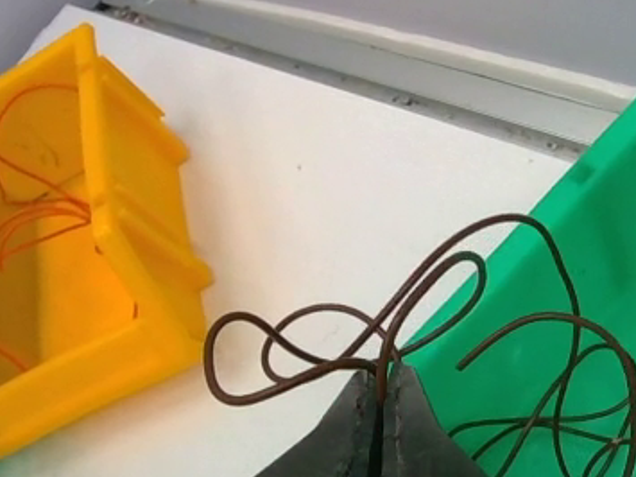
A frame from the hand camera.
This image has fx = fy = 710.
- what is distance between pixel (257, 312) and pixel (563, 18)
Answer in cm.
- The distance separating pixel (257, 312) and pixel (563, 18) is roughly 19.1 cm.
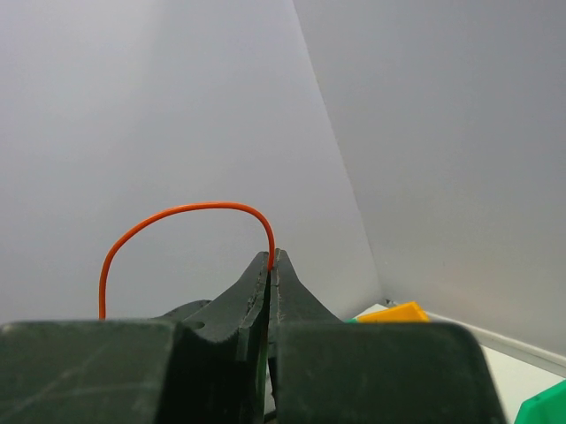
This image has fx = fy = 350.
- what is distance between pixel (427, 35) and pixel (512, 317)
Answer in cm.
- The distance separating pixel (427, 35) and pixel (512, 317) is roughly 49.9 cm.
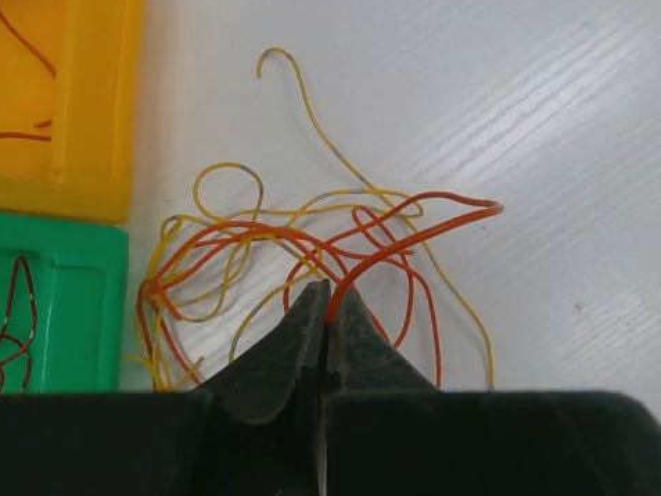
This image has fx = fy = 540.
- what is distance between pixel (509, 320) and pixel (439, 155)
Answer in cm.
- The distance separating pixel (509, 320) and pixel (439, 155) is roughly 7.5 cm.
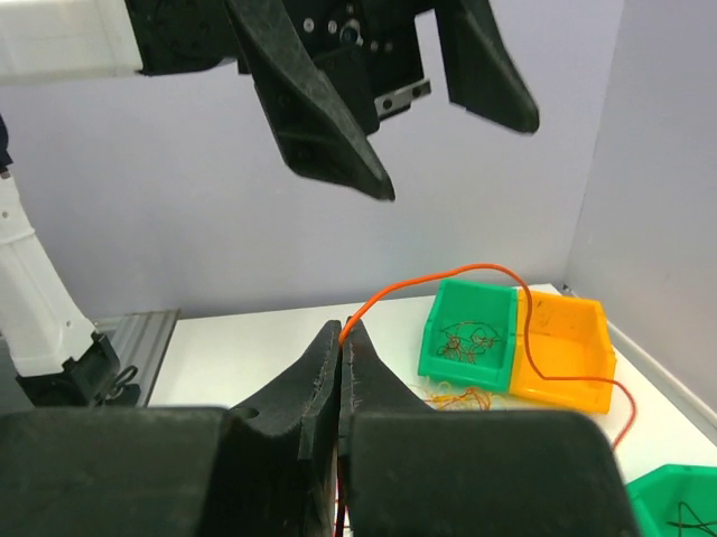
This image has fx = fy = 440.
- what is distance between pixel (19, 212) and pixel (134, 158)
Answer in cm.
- The distance separating pixel (19, 212) and pixel (134, 158) is roughly 28.7 cm.
